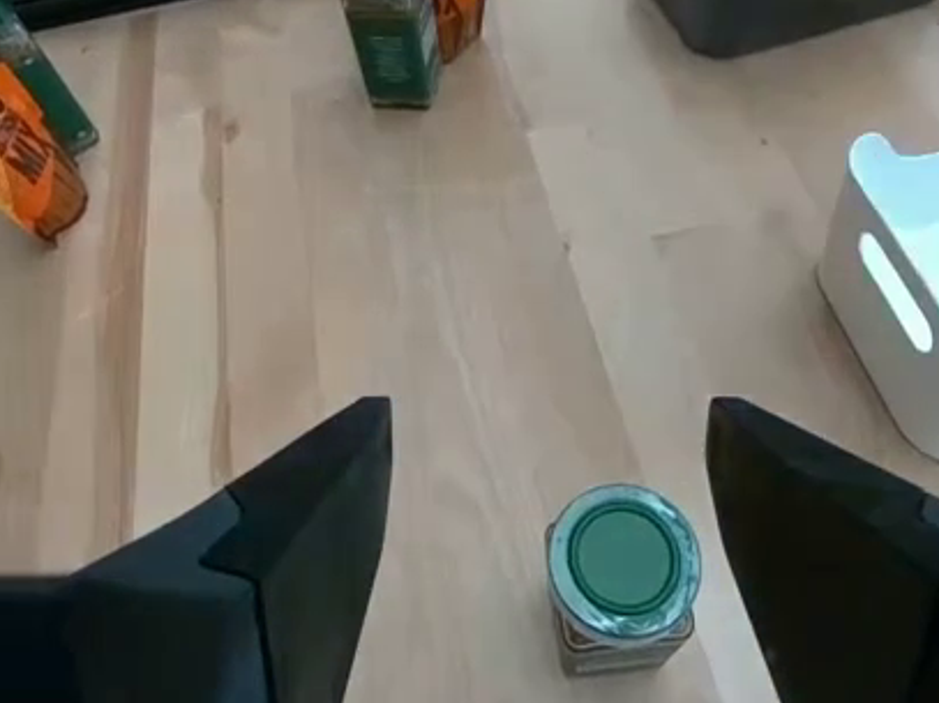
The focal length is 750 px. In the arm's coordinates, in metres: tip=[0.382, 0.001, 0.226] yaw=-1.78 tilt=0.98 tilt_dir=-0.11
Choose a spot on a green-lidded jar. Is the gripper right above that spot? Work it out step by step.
Green-lidded jar: at (621, 568)
Going straight down, the gripper lands at: (581, 612)
Gap right in the image ≈ 0.012 m
Gap up in the image ≈ 0.012 m
Image right, in the arm's axes = (cos(yaw), sin(yaw)) = (cos(-1.78), sin(-1.78)) = (-0.208, -0.978)
Image up, in the arm's axes = (-sin(yaw), cos(yaw)) = (0.978, -0.208)
Move = gap right × image right + gap up × image up = 0.012 × (-0.208, -0.978) + 0.012 × (0.978, -0.208) = (0.009, -0.014) m
Goal = tip + move = (0.382, 0.001) + (0.009, -0.014) = (0.391, -0.013) m
Distance to move = √(0.009² + (-0.014)²) = 0.017 m
Lined up (within 0.02 m)? 0.017 < 0.02, so yes
